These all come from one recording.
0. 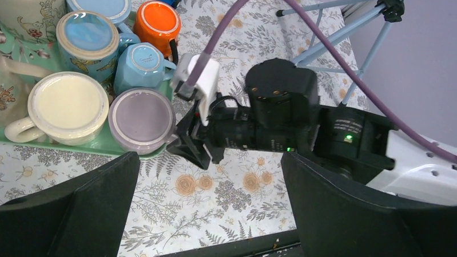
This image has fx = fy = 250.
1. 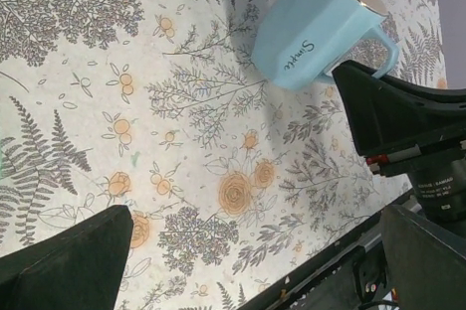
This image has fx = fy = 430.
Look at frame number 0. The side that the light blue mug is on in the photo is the left.
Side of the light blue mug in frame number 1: right.
